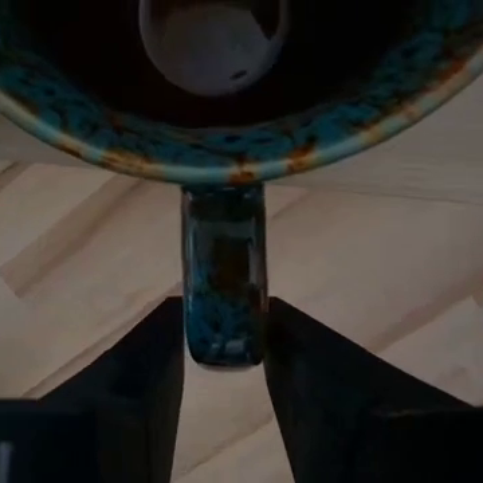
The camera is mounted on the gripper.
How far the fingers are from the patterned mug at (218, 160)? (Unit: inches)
2.2in.

